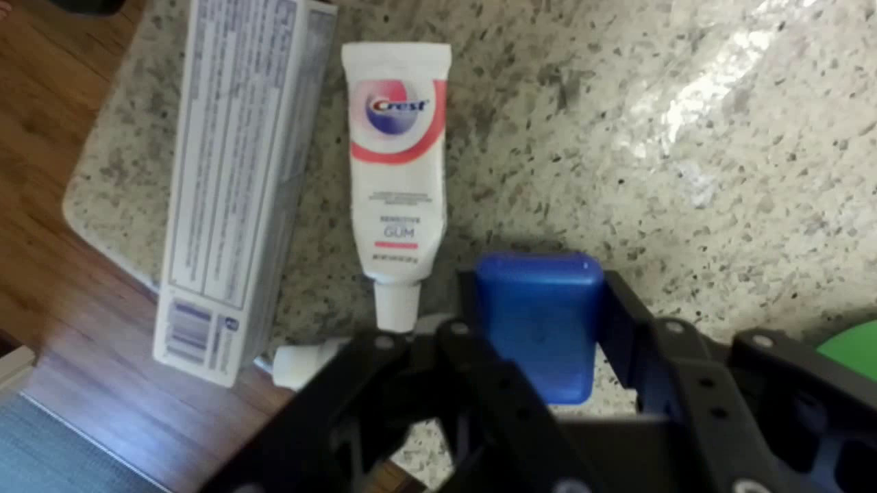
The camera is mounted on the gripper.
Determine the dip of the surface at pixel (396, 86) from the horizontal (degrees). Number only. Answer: 4
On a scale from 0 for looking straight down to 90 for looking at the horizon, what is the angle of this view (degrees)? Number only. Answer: 21
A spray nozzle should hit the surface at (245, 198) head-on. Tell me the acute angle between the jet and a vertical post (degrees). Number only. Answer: 1
